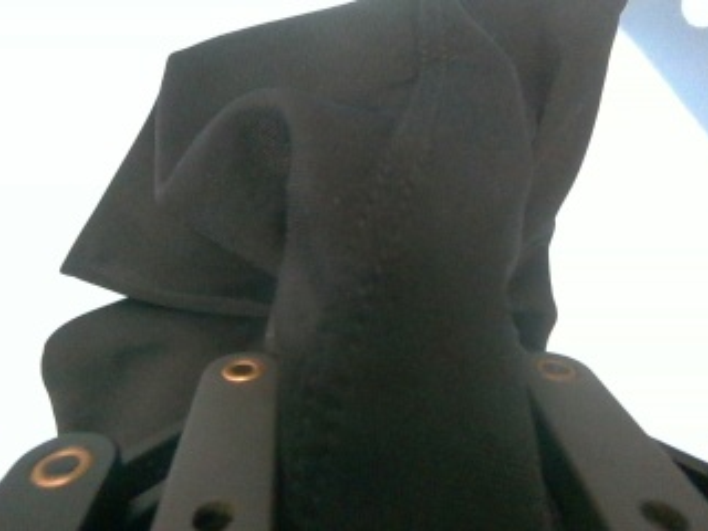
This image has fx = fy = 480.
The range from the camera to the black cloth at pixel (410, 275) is 7 cm.
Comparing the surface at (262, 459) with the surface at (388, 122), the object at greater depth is the surface at (388, 122).
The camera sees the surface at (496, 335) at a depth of 7 cm.
